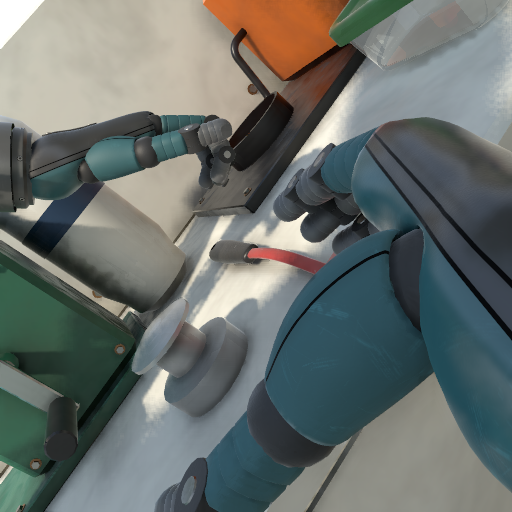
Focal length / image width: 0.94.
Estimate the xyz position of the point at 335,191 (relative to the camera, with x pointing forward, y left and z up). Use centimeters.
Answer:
(17.7, -2.9, 2.4)

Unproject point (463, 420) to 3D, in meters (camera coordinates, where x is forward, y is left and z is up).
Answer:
(0.072, -0.031, -0.024)

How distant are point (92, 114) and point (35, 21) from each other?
143 mm

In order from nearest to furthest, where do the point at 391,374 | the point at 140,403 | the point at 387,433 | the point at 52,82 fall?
the point at 391,374 < the point at 387,433 < the point at 140,403 < the point at 52,82

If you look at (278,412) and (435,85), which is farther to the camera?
(435,85)

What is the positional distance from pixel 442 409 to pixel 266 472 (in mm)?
204

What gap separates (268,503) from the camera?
11.7 cm

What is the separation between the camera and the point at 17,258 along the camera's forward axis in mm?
483

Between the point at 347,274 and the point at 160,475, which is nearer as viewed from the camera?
the point at 347,274

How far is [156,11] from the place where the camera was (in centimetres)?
73.8

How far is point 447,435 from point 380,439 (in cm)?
4.7

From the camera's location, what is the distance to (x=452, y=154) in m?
0.096

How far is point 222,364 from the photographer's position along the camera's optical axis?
317 millimetres

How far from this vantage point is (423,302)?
0.079 metres

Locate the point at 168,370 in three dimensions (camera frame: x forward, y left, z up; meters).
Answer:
(0.330, 0.060, -0.078)

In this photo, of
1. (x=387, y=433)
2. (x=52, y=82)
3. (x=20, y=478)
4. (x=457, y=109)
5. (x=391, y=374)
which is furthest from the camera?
(x=52, y=82)

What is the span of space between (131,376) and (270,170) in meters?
0.260

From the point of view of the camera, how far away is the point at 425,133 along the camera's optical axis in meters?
0.111

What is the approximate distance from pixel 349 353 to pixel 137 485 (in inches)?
11.89

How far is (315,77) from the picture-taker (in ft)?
2.116

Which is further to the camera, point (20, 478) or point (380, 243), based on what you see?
point (20, 478)

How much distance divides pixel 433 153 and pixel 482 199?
0.026 meters

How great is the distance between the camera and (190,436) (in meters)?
0.321
